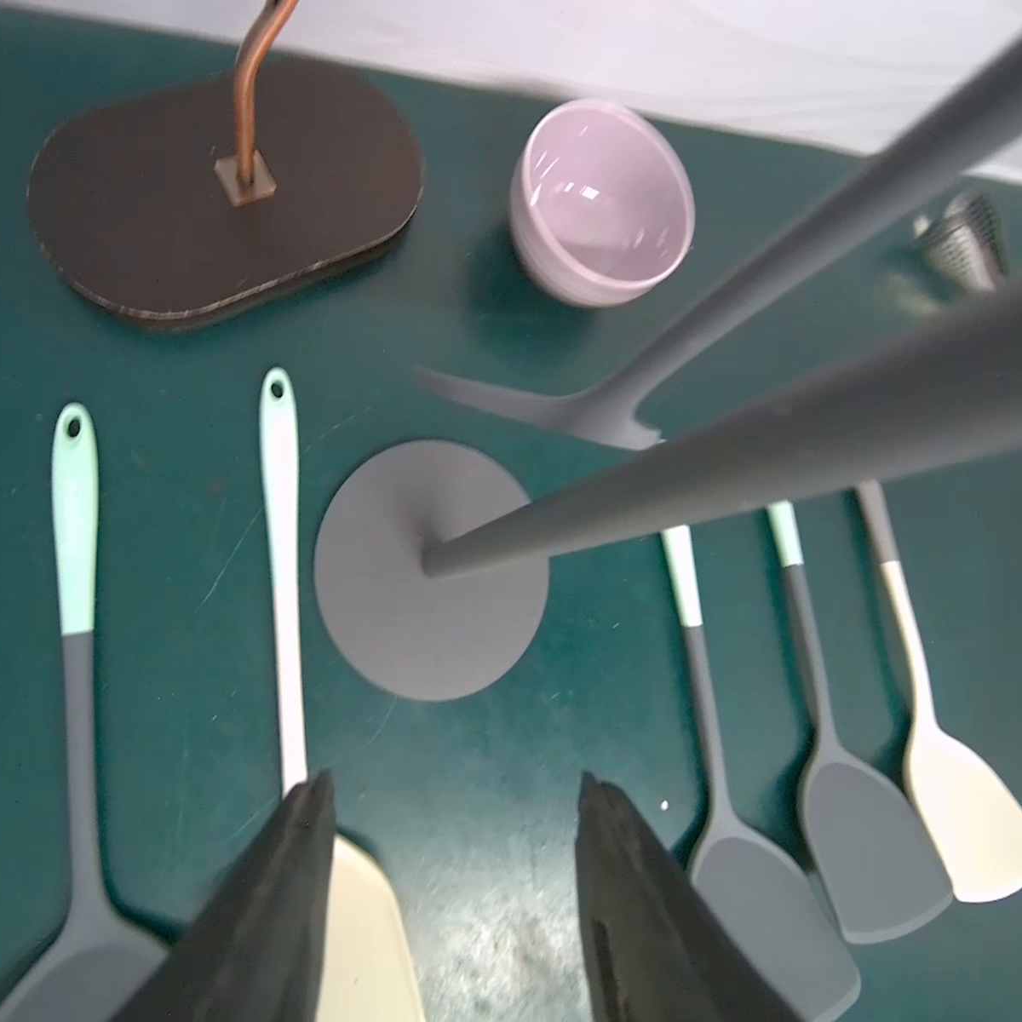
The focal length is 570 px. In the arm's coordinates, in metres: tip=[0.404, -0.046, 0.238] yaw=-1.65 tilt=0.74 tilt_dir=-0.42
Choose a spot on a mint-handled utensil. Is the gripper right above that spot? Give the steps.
Mint-handled utensil: at (104, 955)
Going straight down, the gripper lands at: (331, 692)
Error right in the image ≈ -0.095 m
Error up in the image ≈ -0.103 m
Image right, in the arm's axes = (cos(yaw), sin(yaw)) = (cos(-1.65), sin(-1.65)) = (-0.079, -0.997)
Image up, in the arm's axes = (-sin(yaw), cos(yaw)) = (0.997, -0.079)
Move = error right × image right + error up × image up = -0.095 × (-0.079, -0.997) + (-0.103) × (0.997, -0.079) = (-0.095, 0.103) m
Target = tip + move = (0.404, -0.046) + (-0.095, 0.103) = (0.309, 0.057) m
Length of the move = √((-0.095)² + 0.103²) = 0.140 m
Lined up (within 0.02 m)? 0.140 ≥ 0.02, so no
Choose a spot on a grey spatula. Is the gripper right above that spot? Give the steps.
Grey spatula: at (870, 846)
Going straight down, the gripper lands at: (331, 692)
Error right in the image ≈ 0.332 m
Error up in the image ≈ -0.093 m
Image right, in the arm's axes = (cos(yaw), sin(yaw)) = (cos(-1.65), sin(-1.65)) = (-0.079, -0.997)
Image up, in the arm's axes = (-sin(yaw), cos(yaw)) = (0.997, -0.079)
Move = error right × image right + error up × image up = 0.332 × (-0.079, -0.997) + (-0.093) × (0.997, -0.079) = (-0.119, -0.324) m
Target = tip + move = (0.404, -0.046) + (-0.119, -0.324) = (0.285, -0.370) m
Length of the move = √((-0.119)² + (-0.324)²) = 0.345 m
Lined up (within 0.02 m)? 0.345 ≥ 0.02, so no
